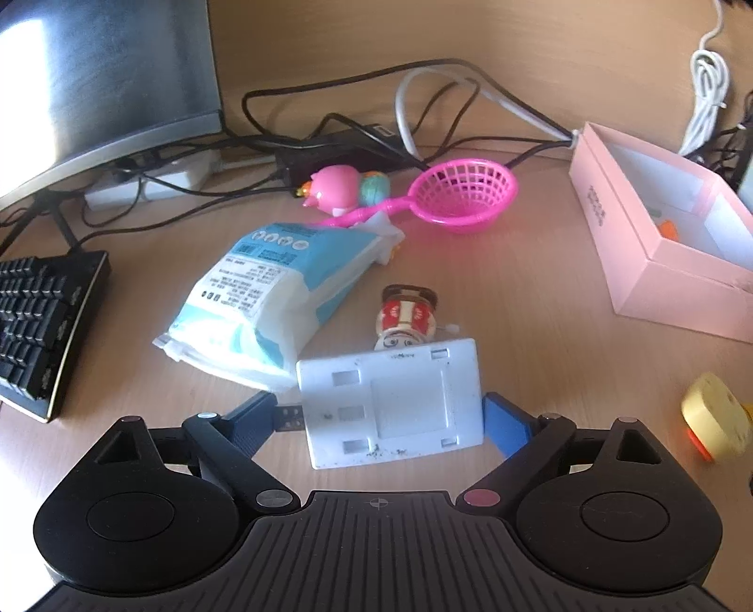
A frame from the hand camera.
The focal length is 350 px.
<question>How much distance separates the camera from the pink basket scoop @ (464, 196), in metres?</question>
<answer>Approximately 0.265 m.</answer>
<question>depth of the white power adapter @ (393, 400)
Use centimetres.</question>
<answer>Approximately 13.8 cm.</answer>
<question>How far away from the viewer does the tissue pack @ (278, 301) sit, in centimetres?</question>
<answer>Approximately 16.0 cm.</answer>
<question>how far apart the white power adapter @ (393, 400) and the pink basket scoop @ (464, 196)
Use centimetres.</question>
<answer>Approximately 19.0 cm.</answer>
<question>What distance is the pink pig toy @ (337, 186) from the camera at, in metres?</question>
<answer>Approximately 0.247 m.</answer>
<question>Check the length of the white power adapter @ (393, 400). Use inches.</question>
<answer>Approximately 2.9 in.</answer>
